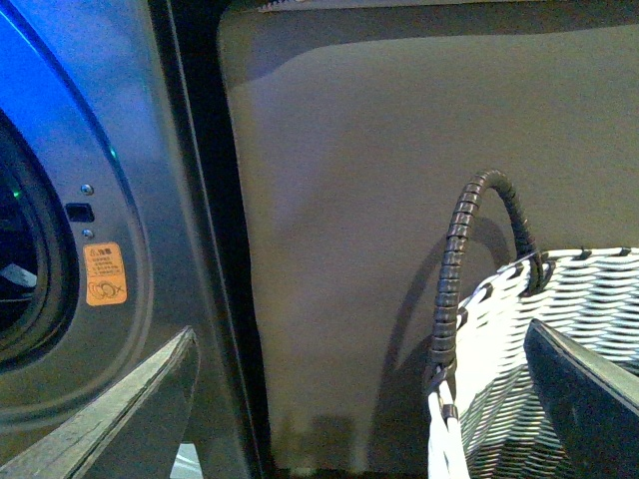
<question>Advance the TCP 0.2 m along its approach direction: would it remain short of the dark wrapped handle seen at x=454, y=259?
[1] Yes [2] No</question>
<answer>2</answer>
<question>Is the washing machine seen at x=131, y=200 at a distance of less than 0.1 m from the tips of the gripper fingers?
[1] No [2] Yes</question>
<answer>1</answer>
<question>Should the hand be moved left or right to match up with the dark wrapped handle seen at x=454, y=259?
[1] left [2] right</question>
<answer>2</answer>
